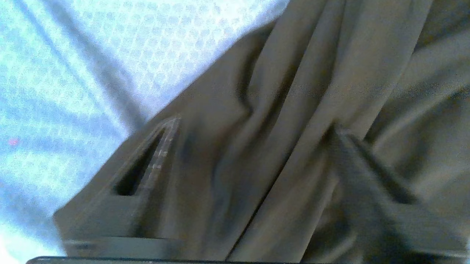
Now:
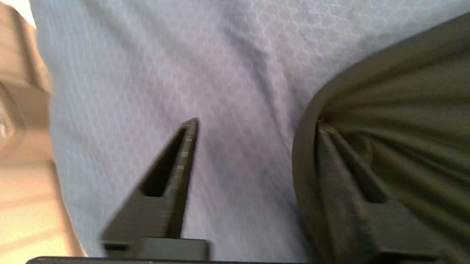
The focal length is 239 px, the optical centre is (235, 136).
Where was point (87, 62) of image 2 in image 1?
out of view
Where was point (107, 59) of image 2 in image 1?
out of view
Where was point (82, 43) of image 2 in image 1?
out of view
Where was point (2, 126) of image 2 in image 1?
out of view
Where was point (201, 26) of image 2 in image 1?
out of view
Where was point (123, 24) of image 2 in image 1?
out of view
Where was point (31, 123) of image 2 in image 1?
out of view
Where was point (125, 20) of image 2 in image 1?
out of view
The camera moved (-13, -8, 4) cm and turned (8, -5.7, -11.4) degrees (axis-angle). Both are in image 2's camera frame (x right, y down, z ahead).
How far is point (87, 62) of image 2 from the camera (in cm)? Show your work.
In image 1: out of view, so can't triangulate
Depth ≈ 17.3 cm
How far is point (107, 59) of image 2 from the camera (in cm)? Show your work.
In image 1: out of view, so can't triangulate
Depth ≈ 17.0 cm
